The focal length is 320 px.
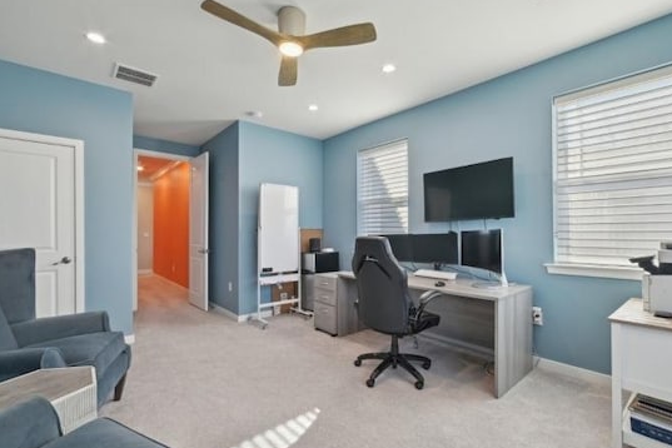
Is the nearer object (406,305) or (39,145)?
(406,305)

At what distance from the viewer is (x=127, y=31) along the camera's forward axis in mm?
2425

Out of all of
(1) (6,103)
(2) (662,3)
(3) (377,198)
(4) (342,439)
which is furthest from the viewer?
(3) (377,198)

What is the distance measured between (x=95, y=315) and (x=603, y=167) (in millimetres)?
3951

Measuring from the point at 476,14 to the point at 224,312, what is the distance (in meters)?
4.46

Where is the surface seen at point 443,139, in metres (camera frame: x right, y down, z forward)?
(1.19, -0.93, 3.52)

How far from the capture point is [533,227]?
9.20 ft

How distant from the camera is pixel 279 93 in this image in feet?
11.4

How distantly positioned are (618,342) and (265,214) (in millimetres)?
3634

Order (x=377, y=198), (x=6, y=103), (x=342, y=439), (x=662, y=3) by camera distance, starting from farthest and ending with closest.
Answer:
1. (x=377, y=198)
2. (x=6, y=103)
3. (x=662, y=3)
4. (x=342, y=439)

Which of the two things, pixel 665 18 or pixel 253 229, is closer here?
pixel 665 18

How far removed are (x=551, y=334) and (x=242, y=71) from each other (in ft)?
11.9

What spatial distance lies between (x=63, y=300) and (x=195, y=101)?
8.04 feet

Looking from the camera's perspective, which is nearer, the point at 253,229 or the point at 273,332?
the point at 273,332

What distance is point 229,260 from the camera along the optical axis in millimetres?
4530

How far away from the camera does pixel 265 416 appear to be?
2.00 m

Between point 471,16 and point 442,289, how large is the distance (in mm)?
2013

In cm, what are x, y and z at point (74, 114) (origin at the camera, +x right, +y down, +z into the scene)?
(-258, -107, 315)

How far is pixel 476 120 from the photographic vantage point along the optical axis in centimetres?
322

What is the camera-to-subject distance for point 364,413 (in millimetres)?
2028

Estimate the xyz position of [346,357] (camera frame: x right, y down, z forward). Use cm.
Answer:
(9, 127, 296)

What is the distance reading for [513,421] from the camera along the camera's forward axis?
76.4 inches

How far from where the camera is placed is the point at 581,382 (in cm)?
243
